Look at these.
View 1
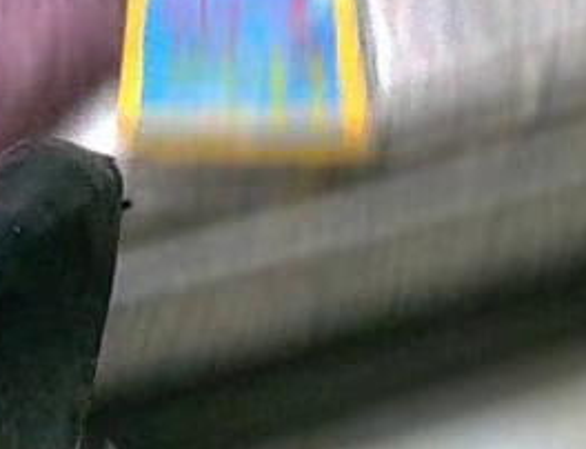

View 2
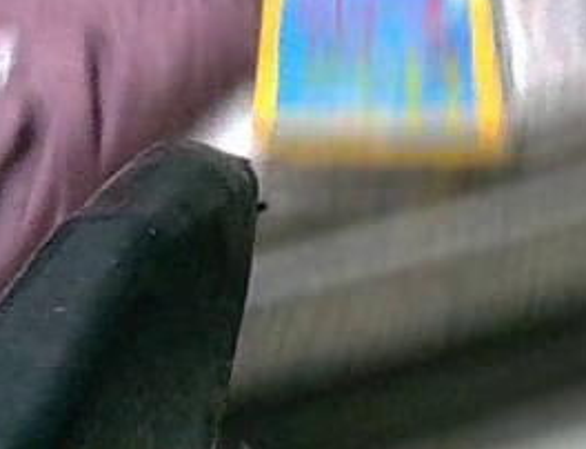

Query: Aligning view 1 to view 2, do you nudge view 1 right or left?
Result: Right.
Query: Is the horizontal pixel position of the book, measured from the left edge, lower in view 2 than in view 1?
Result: No.
